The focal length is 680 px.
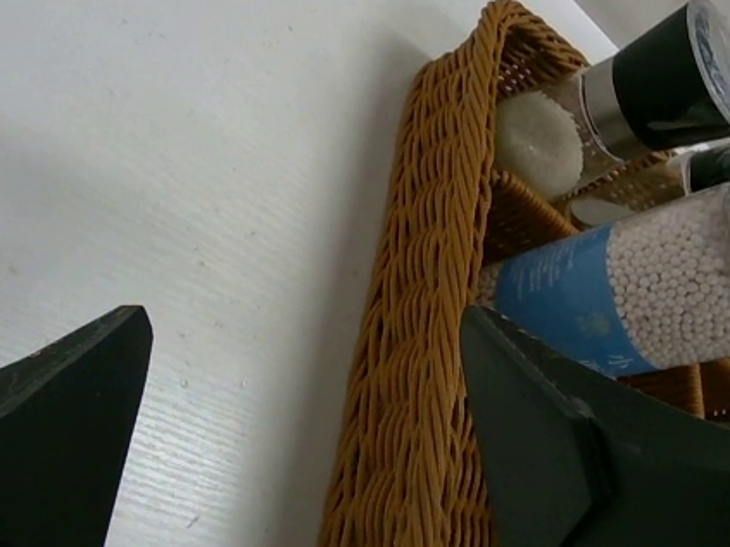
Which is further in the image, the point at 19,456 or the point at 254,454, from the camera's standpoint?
the point at 254,454

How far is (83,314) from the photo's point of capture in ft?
0.705

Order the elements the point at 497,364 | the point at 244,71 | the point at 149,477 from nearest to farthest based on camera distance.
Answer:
the point at 497,364
the point at 149,477
the point at 244,71

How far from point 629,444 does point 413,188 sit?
249 mm

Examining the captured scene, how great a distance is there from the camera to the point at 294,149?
0.982ft

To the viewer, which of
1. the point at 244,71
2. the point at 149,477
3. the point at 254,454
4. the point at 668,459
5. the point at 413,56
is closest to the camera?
the point at 668,459

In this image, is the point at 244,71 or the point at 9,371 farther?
the point at 244,71

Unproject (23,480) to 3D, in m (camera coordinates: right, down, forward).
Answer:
(-0.046, 0.028, 0.088)

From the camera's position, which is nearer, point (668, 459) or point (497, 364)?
point (668, 459)

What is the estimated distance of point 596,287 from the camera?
25.0cm

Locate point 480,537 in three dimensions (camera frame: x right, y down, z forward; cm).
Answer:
(5.0, 11.5, 30.0)

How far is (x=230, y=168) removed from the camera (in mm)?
272

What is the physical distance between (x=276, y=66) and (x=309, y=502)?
0.191m

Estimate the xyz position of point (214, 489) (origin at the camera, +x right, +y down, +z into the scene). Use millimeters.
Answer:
(-51, 74, 230)

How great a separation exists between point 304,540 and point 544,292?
130 millimetres

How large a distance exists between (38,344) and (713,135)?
27.6 cm

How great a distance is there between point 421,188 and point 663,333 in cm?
12.1

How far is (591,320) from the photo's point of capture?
252mm

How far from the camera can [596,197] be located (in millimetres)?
399

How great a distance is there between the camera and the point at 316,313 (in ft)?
0.924

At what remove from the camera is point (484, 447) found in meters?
0.131

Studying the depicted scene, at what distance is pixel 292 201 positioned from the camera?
0.290 m

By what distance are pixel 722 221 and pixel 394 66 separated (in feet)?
0.658
